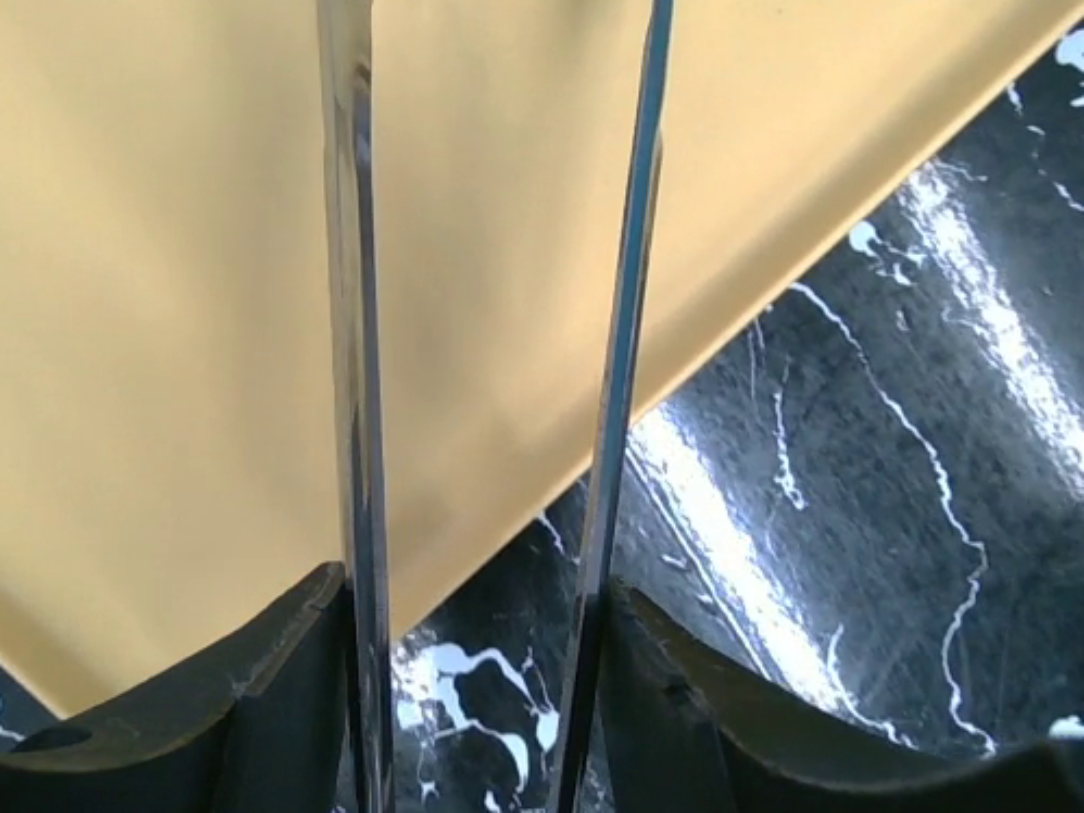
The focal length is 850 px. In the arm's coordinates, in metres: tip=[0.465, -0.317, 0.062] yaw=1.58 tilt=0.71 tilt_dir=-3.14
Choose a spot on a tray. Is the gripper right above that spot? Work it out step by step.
Tray: at (61, 309)
Where the gripper would land: (477, 548)
Offset right in the picture ≈ -0.091 m
Offset up in the picture ≈ 0.050 m
Picture right, in the arm's axes = (cos(yaw), sin(yaw)) = (cos(1.58), sin(1.58)) = (-0.009, 1.000)
Picture up, in the arm's axes = (-sin(yaw), cos(yaw)) = (-1.000, -0.009)
Move = offset right × picture right + offset up × picture up = -0.091 × (-0.009, 1.000) + 0.050 × (-1.000, -0.009) = (-0.049, -0.091) m
New position = tip + move = (0.465, -0.317) + (-0.049, -0.091) = (0.416, -0.408) m
Distance to move = √((-0.049)² + (-0.091)²) = 0.103 m
Lined up (within 0.02 m)? 0.103 ≥ 0.02, so no
